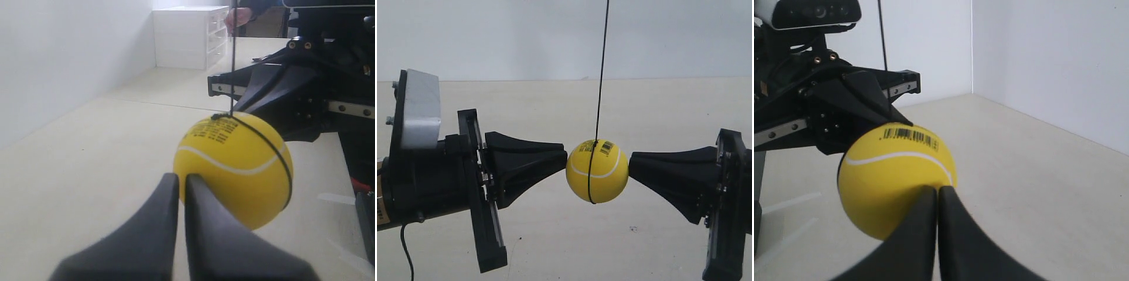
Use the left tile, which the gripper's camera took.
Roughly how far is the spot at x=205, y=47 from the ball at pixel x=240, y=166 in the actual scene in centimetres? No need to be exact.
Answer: 101
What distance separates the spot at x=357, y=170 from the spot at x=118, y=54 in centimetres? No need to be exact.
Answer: 75
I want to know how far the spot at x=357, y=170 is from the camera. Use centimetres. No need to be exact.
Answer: 55
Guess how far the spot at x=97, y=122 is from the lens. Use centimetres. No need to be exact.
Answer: 75
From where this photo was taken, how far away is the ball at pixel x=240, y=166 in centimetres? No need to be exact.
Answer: 13
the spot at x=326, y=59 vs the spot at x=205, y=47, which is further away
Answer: spot at x=205, y=47
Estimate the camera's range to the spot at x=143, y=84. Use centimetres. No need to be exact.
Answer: 101
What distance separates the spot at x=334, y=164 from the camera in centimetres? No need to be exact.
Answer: 54
